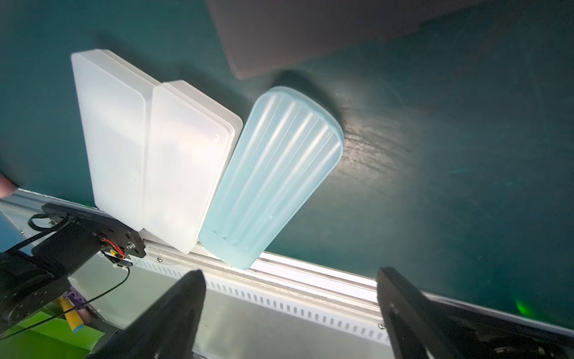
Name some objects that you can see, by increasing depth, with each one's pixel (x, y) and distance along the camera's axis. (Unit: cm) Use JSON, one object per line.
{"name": "dark gray flat panel", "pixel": [257, 37], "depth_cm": 11.9}
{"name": "light blue plastic case", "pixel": [288, 144], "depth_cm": 15.5}
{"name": "white plastic box", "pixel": [114, 96], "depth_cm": 16.9}
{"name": "white plastic box", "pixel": [193, 138], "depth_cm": 16.9}

